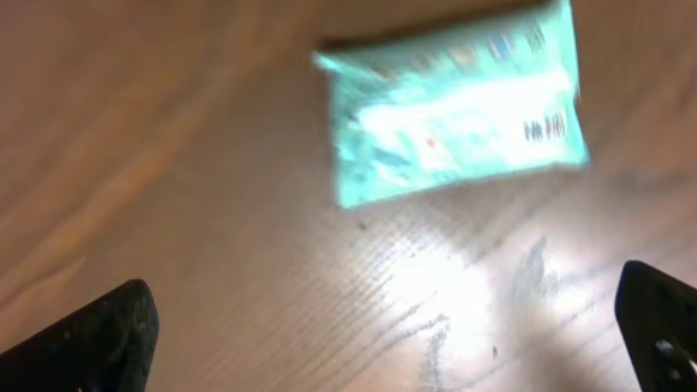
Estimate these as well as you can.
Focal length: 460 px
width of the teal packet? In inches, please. I'd say 3 in.
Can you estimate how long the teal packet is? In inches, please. My estimate is 5 in.
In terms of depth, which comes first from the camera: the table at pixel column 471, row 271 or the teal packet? Should be the teal packet.
